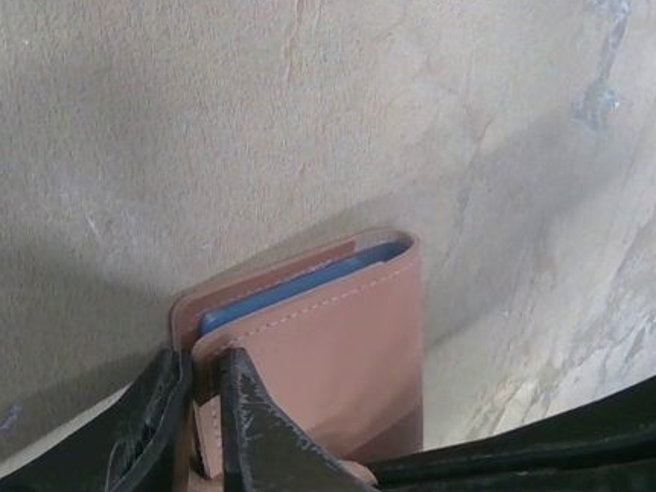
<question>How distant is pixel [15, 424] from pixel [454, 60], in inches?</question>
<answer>It's about 6.0in.</answer>
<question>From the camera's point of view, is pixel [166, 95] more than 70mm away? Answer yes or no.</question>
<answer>yes</answer>
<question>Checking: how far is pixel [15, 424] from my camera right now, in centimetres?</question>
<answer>12.8cm.</answer>
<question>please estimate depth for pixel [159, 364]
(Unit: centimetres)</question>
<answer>Around 12.3cm.</answer>
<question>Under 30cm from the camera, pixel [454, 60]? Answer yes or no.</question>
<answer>yes</answer>
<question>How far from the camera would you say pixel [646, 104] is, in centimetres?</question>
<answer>29.7cm.</answer>
